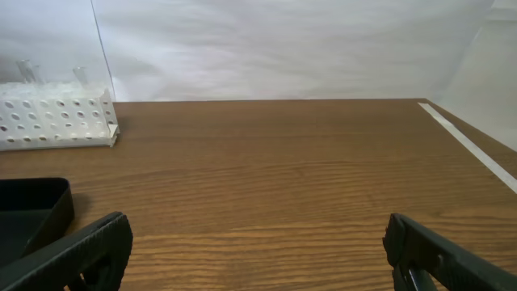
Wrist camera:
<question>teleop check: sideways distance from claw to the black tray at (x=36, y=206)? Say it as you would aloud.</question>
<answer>left: twenty-seven centimetres</answer>
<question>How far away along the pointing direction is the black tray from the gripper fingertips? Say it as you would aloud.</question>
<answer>seventeen centimetres</answer>
